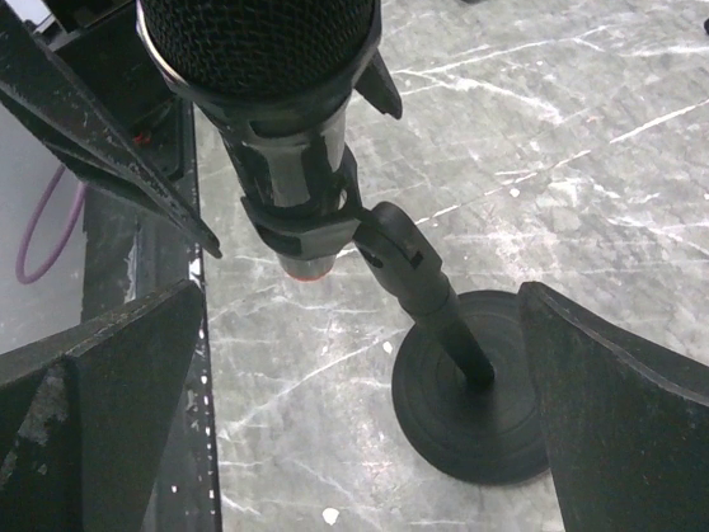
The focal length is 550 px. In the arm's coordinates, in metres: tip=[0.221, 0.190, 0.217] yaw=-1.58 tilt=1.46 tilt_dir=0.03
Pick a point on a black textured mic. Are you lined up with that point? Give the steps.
Black textured mic: pixel (259, 4)
Going straight down, the gripper lands at: (487, 446)
Gap right in the picture: about 0.011 m (measured in the arm's xy plane; from this camera angle, the point appears left of the landing spot)
Gap up in the picture: about 0.021 m
Picture right, in the arm's axes = (cos(yaw), sin(yaw)) = (cos(-1.58), sin(-1.58)) = (-0.009, -1.000)
Picture up, in the arm's axes = (-sin(yaw), cos(yaw)) = (1.000, -0.009)
Move = gap right * picture right + gap up * picture up = 0.011 * (-0.009, -1.000) + 0.021 * (1.000, -0.009) = (0.021, -0.011) m
Target = tip + move = (0.221, 0.190) + (0.021, -0.011) = (0.242, 0.179) m
Length of the move = sqrt(0.021^2 + (-0.011)^2) = 0.024 m
Lined up (within 0.02 m)? 0.024 >= 0.02, so no
